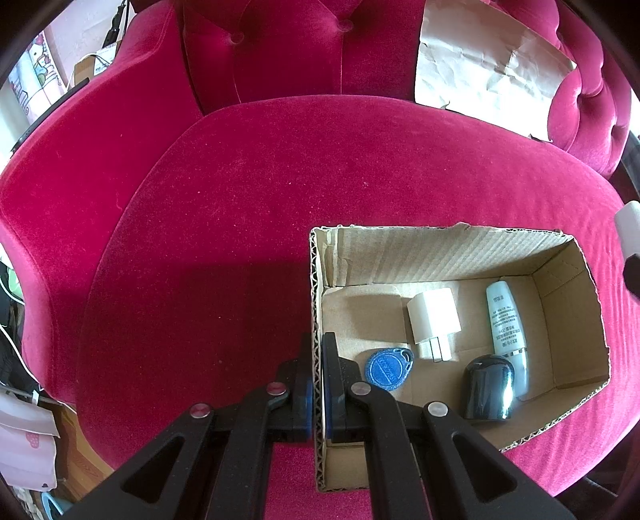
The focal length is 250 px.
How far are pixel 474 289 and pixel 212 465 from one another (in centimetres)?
19.3

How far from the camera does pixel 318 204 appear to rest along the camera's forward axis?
211 millimetres

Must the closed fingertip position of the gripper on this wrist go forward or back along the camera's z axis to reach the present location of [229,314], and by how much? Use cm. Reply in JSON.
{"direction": "forward", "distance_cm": 4.0}

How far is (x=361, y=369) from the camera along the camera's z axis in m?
0.146

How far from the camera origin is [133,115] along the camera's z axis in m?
0.222

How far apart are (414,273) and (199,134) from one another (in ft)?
1.187

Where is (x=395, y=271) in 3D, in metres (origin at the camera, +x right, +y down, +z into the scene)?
(0.050, -0.003, 0.150)

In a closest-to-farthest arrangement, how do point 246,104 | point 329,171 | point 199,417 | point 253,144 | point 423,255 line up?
point 199,417 < point 423,255 < point 329,171 < point 253,144 < point 246,104

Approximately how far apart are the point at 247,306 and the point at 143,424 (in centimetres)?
13.6

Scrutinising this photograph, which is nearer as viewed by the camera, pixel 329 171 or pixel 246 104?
pixel 329 171

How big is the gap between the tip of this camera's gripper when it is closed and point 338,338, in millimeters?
29

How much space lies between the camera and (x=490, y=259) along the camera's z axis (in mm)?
136

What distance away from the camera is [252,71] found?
30.7cm

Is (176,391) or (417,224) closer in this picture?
(176,391)

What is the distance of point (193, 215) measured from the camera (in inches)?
8.67

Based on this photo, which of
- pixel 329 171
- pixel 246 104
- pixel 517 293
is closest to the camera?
pixel 517 293

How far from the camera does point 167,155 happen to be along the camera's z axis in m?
0.288

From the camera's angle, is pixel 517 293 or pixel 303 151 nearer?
pixel 517 293

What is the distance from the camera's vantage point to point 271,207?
0.704ft

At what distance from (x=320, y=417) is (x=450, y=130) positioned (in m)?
0.363

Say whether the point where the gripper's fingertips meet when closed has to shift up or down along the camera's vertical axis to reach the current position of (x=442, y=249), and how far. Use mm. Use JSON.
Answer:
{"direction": "up", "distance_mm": 50}

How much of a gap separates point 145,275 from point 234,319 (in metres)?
0.111

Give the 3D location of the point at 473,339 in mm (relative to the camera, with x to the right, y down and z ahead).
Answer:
(114, 46, 146)

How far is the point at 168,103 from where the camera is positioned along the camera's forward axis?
0.282 metres

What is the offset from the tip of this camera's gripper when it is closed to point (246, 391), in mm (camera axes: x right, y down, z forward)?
(-46, 42, 15)

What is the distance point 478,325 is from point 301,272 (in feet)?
0.461

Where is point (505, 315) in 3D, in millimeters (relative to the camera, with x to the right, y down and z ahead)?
(135, 28, 135)
